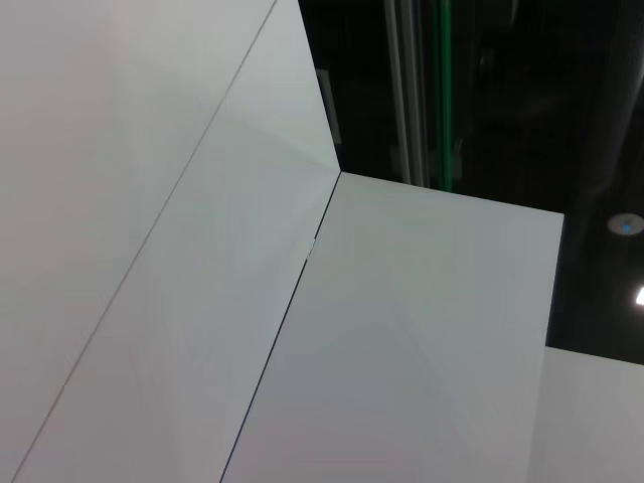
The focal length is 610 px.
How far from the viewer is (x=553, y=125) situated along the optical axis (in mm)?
3079

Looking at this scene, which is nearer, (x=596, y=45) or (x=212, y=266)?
(x=212, y=266)

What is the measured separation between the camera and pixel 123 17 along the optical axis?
1.716ft

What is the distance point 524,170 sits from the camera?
3399 millimetres

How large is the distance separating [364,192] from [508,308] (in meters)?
0.32

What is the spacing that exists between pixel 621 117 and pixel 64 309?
9.175 feet

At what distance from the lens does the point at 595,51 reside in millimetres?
2696

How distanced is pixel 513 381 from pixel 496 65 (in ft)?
7.64

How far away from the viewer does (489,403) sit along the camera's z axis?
876mm

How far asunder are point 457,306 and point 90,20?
0.68 meters

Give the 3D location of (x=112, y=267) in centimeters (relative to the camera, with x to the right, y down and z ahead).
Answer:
(-18.2, 2.0, 55.2)

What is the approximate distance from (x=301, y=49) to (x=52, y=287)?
53.8 centimetres

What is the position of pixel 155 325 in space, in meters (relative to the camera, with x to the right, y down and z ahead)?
(-0.164, 0.083, 0.631)

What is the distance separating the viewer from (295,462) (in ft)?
2.79

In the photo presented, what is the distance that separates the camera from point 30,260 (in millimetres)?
462

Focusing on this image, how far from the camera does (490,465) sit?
0.83m

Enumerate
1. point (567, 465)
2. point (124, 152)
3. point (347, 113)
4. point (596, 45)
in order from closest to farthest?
point (124, 152) < point (567, 465) < point (596, 45) < point (347, 113)

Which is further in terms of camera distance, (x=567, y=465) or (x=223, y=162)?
(x=567, y=465)

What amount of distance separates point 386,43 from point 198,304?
89.58 inches

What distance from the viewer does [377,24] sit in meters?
2.66

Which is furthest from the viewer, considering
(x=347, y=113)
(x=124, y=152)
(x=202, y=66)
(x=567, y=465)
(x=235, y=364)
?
(x=347, y=113)

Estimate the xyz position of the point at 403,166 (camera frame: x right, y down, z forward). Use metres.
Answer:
(0.433, -0.386, 3.032)

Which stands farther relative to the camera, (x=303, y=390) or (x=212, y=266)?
(x=303, y=390)
